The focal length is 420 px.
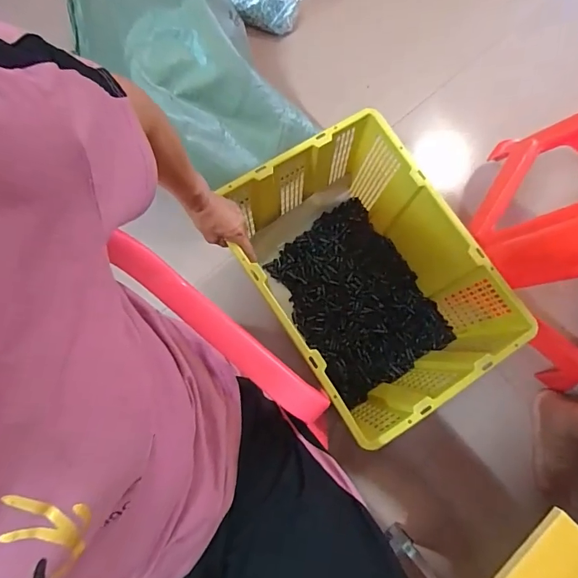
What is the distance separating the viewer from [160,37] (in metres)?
0.781

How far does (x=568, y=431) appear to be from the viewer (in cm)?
77.3

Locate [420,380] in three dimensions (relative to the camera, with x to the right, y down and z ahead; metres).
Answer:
(0.242, 0.168, 0.777)

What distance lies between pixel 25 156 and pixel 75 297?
0.240ft

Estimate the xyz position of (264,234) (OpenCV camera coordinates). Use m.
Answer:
(-0.047, -0.108, 0.831)

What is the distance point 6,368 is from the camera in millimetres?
184

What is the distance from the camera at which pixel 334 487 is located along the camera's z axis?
0.492m

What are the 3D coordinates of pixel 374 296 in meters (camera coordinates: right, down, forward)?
(0.175, 0.015, 0.858)

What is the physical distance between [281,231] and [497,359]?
456mm

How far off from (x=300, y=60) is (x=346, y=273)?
0.621m

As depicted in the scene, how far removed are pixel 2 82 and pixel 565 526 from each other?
48.8 centimetres

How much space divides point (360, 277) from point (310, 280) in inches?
4.03

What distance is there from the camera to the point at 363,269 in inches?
34.46

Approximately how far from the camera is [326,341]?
2.776 feet

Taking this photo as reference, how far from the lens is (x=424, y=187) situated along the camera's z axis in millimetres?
726

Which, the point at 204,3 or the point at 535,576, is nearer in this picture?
the point at 535,576

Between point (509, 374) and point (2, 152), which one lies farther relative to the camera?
point (509, 374)

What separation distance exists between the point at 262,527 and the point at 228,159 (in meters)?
0.647

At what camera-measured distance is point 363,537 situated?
1.561 feet

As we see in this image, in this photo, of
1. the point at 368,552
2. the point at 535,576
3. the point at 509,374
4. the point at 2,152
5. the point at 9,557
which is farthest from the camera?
the point at 509,374

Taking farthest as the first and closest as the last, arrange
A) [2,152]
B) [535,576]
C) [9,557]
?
[535,576] → [9,557] → [2,152]

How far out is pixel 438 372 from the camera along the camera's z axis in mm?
750

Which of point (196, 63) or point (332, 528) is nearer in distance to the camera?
point (332, 528)
